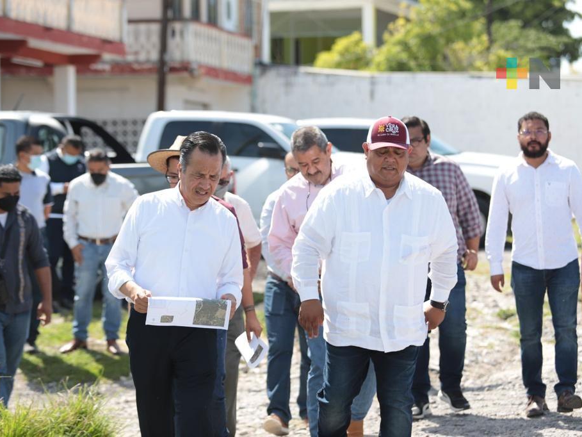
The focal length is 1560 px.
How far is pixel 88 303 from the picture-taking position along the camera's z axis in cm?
1561

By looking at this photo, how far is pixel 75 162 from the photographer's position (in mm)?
18303

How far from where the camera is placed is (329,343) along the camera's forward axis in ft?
26.1

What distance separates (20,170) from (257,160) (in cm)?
594

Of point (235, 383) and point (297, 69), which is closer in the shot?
point (235, 383)

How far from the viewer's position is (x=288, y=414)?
10.8 meters

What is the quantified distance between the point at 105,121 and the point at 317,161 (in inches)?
1031

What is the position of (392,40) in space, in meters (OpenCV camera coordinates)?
(2.75, -4.81, 42.15)

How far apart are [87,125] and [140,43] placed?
47.3 ft

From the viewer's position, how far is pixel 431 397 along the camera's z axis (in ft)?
40.8

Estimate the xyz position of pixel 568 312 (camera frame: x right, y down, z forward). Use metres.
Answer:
(1.90, 0.64, 10.66)

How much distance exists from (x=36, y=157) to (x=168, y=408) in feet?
32.9

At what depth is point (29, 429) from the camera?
9.02m

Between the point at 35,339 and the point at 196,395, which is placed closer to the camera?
the point at 196,395

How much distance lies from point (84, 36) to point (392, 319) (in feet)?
74.2

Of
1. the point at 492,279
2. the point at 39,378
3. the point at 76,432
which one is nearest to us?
the point at 76,432

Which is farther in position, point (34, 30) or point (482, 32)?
point (482, 32)

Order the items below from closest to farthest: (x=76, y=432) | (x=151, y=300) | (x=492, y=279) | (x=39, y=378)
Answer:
1. (x=151, y=300)
2. (x=76, y=432)
3. (x=492, y=279)
4. (x=39, y=378)

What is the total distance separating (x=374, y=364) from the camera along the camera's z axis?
796 cm

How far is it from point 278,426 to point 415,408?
3.64ft

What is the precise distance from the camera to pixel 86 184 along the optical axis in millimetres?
15743

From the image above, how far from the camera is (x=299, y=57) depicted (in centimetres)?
5663

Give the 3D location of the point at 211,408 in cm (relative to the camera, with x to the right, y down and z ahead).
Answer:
(-39, 94, 771)
